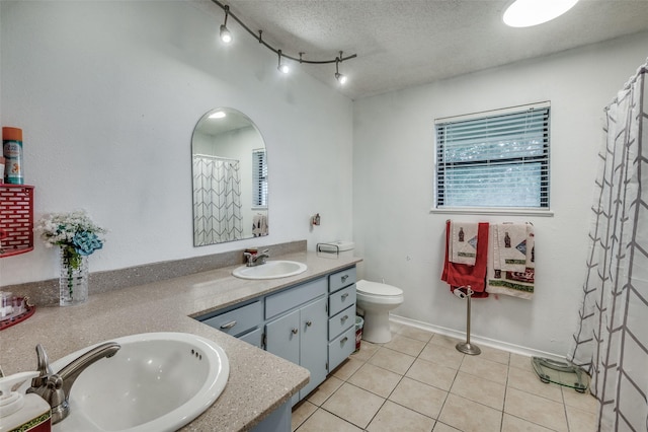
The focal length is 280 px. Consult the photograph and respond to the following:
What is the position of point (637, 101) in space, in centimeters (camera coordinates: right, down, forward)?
(135, -49, 122)

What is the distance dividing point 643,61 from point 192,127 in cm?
306

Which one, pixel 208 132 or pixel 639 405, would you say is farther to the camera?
pixel 208 132

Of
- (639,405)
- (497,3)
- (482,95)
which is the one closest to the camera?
(639,405)

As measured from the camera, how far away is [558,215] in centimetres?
225

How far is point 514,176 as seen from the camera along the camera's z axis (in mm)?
2441

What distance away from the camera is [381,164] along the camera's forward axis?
10.2ft

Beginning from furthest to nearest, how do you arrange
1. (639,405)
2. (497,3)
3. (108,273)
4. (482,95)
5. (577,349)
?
1. (482,95)
2. (577,349)
3. (497,3)
4. (108,273)
5. (639,405)

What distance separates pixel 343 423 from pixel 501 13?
8.77ft

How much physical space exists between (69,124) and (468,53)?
2.67 metres

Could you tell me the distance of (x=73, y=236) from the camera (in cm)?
120

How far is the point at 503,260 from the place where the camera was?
2375 mm

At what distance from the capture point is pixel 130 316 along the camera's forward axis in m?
1.12

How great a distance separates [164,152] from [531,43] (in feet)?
8.81

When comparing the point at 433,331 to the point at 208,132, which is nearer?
the point at 208,132

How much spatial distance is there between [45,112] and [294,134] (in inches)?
63.9

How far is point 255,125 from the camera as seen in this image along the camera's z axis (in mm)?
2162

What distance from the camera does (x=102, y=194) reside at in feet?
4.58

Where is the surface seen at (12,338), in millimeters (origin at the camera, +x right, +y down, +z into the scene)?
(-1028, 403, 938)

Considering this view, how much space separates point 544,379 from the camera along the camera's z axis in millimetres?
2016

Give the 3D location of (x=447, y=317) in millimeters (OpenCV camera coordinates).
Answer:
(1186, 981, 2736)

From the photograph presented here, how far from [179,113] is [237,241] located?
35.8 inches
